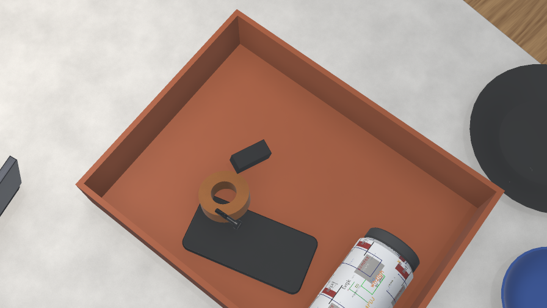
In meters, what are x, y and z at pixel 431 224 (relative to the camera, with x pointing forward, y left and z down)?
(0.808, -0.199, 0.089)

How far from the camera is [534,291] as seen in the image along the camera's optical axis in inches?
30.66

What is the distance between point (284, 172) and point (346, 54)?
0.20 m

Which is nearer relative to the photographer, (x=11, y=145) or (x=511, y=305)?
(x=511, y=305)

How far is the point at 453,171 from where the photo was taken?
2.551 ft

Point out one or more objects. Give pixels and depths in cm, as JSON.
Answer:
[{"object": "phone", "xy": [254, 248], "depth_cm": 78.8}, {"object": "jar", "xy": [370, 274], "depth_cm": 71.0}, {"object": "bolt", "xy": [229, 219], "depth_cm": 76.0}]

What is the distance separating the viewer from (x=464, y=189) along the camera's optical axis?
79.7 centimetres

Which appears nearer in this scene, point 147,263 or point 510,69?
point 147,263

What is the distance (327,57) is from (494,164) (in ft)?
0.87

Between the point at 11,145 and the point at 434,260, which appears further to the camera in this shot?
the point at 11,145

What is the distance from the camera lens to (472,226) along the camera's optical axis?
29.22 inches

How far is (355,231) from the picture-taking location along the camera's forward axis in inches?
31.64

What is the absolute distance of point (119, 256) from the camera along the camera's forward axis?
2.607 feet

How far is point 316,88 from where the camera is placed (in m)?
0.85

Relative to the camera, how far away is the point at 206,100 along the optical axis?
86.5 centimetres

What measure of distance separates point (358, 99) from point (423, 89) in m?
0.13

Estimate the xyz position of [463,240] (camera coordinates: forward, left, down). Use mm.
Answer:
(733, -216, 98)

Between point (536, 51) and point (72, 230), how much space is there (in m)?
1.29
